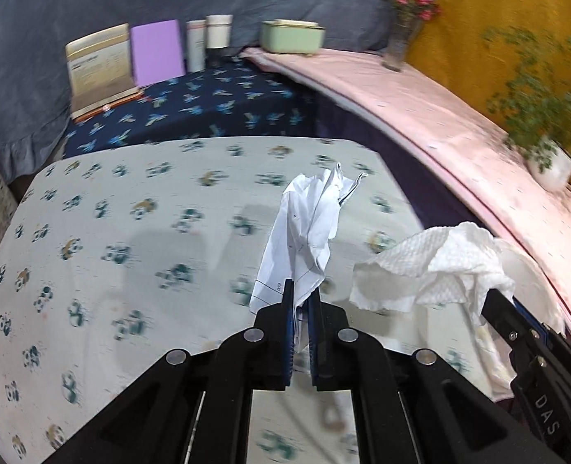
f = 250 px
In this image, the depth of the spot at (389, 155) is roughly 0.610 meters.
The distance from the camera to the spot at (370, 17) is 0.756 meters.
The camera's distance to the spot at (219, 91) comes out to 0.596 meters.
